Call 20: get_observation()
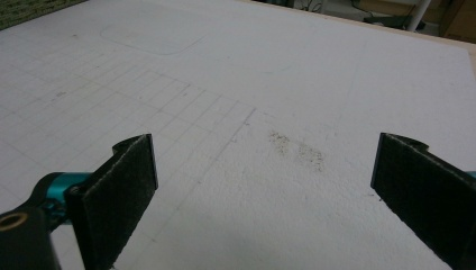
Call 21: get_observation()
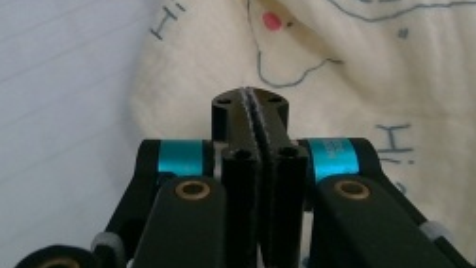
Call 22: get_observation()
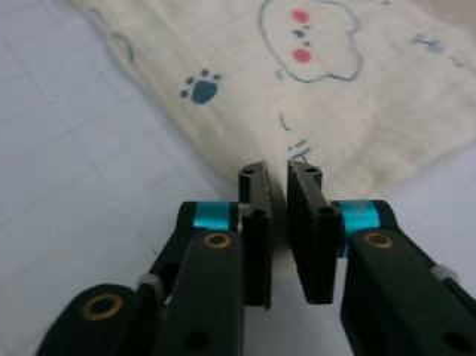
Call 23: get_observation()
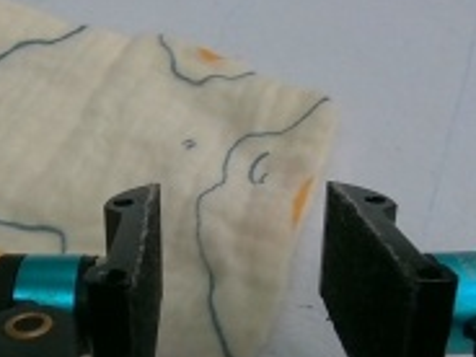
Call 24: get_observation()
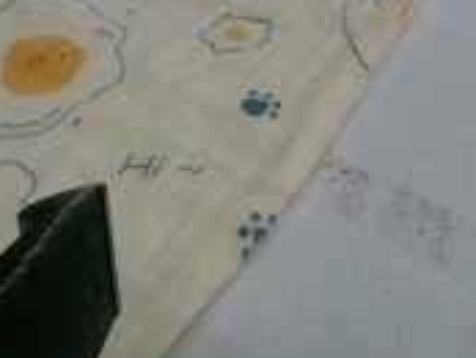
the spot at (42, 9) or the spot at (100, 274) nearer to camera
The spot at (100, 274).
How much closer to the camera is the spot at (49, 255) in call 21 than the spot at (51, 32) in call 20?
29.0 centimetres.
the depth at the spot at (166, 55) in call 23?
16.8 centimetres.
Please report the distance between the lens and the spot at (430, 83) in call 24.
22.4 centimetres.
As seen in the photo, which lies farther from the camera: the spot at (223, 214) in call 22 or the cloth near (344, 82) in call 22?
The cloth near (344, 82) in call 22.
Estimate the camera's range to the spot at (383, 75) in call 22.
14.6 centimetres.
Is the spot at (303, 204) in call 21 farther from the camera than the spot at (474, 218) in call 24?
Nope.
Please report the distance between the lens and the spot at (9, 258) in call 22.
10.4 centimetres.
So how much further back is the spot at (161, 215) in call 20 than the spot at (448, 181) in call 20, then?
9.3 centimetres.
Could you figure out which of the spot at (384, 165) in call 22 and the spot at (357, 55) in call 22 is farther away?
The spot at (357, 55) in call 22.
